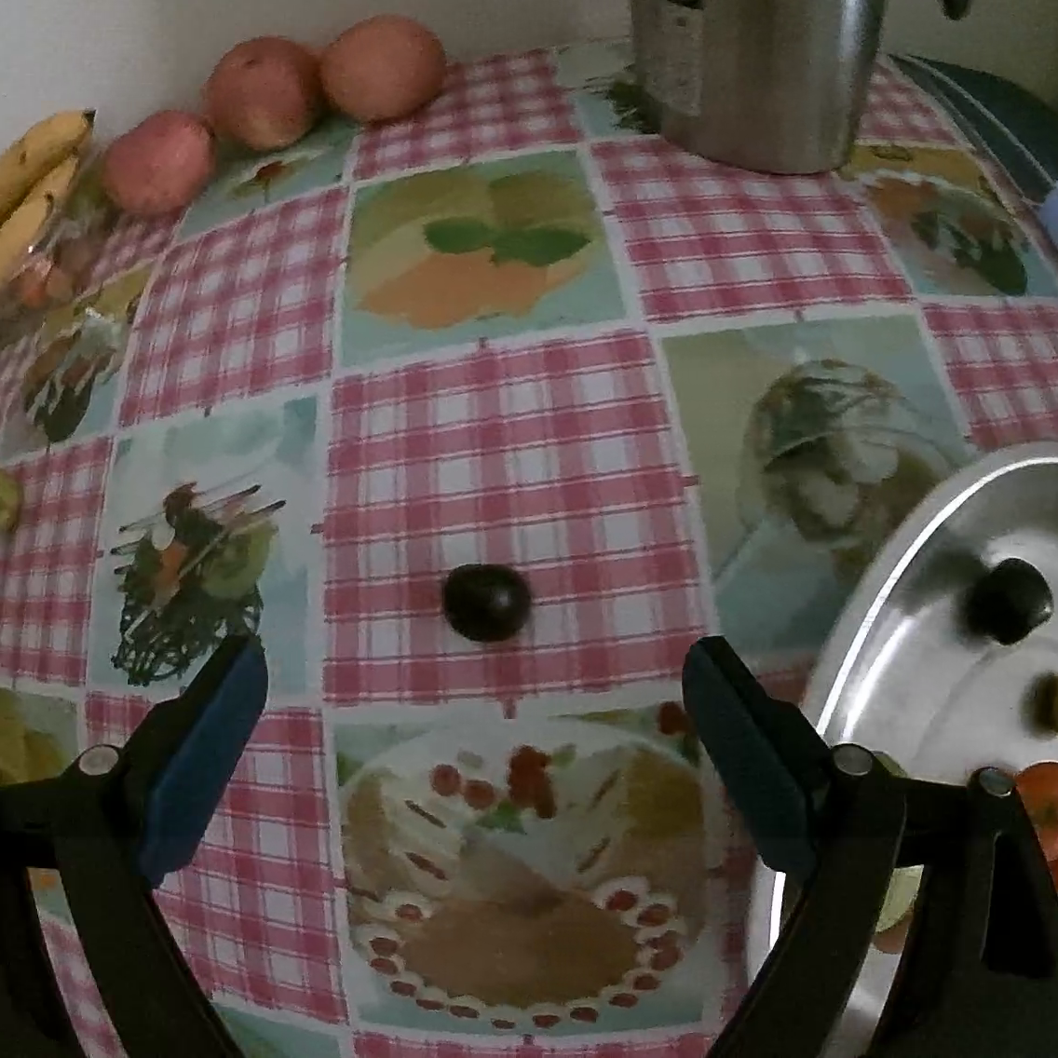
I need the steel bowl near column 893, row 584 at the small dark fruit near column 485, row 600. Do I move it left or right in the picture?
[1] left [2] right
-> [1] left
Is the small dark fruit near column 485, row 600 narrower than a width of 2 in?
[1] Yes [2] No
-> [1] Yes
